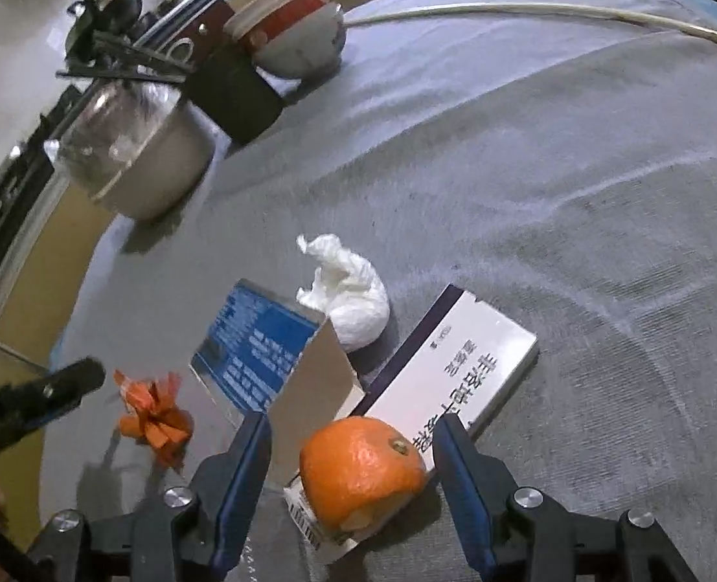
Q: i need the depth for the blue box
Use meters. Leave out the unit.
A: 0.171
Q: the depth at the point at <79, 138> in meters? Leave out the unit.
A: 0.320
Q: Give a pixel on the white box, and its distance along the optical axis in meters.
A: <460, 370>, 0.146 m
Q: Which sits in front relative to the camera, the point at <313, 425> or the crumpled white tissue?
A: point at <313, 425>
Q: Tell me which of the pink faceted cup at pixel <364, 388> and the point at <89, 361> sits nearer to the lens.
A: no pink faceted cup visible
